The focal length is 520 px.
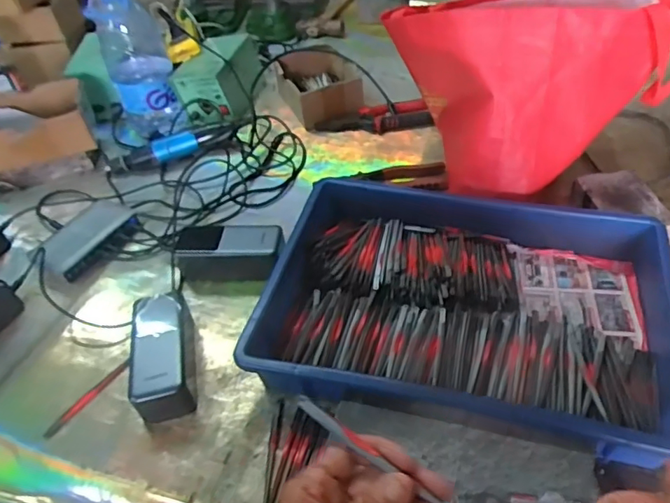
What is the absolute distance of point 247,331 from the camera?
54.4 cm

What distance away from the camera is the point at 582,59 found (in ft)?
1.89

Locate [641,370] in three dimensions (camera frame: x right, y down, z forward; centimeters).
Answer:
(31.4, 12.2, 51.6)

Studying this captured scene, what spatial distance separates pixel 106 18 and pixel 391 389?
0.68 meters

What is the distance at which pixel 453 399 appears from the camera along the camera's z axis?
1.611ft

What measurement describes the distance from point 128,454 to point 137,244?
11.38 inches

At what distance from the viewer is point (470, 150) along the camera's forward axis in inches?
25.81

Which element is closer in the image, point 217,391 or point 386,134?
point 217,391

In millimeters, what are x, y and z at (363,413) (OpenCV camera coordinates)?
(27, 147, 484)

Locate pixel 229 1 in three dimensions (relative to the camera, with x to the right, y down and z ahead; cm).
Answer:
(-23.9, -56.9, 119.8)

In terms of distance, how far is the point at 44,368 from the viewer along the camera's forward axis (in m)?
0.62

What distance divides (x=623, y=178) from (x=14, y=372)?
2.541 feet

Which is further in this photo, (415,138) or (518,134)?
(415,138)

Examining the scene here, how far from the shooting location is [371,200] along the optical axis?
67.1 centimetres

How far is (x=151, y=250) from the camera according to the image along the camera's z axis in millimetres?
711

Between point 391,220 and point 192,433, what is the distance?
13.09 inches

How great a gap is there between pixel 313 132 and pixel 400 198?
0.28 metres

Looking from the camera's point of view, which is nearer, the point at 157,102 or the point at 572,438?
the point at 572,438

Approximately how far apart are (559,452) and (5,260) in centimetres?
70.6

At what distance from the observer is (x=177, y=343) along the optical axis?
1.862 ft

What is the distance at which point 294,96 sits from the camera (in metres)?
0.87

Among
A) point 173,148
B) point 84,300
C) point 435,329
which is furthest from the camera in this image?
point 173,148

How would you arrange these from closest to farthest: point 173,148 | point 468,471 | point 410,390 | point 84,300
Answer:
point 468,471 < point 410,390 < point 84,300 < point 173,148
